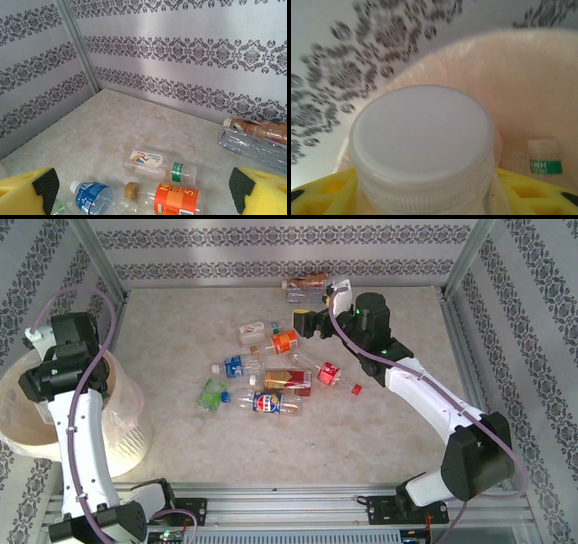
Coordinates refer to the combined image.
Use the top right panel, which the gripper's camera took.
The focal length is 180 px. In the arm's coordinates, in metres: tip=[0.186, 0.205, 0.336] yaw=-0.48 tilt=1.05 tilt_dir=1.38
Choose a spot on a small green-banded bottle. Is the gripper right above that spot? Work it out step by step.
Small green-banded bottle: pixel (545, 161)
Where the gripper would land: (432, 173)
Offset right in the image: about 0.077 m
Offset up in the image: about 0.043 m
Image right, in the arm's axes = (cos(yaw), sin(yaw)) = (cos(-0.48), sin(-0.48)) = (0.887, -0.462)
Image up, in the arm's axes = (-sin(yaw), cos(yaw)) = (0.462, 0.887)
Move = offset right * image right + offset up * image up = 0.077 * (0.887, -0.462) + 0.043 * (0.462, 0.887) = (0.088, 0.003) m
New position = tip + move = (0.186, 0.205) + (0.088, 0.003) = (0.274, 0.208) m
Length of the move = sqrt(0.088^2 + 0.003^2) = 0.088 m
Lined up (within 0.02 m)? 0.088 >= 0.02, so no
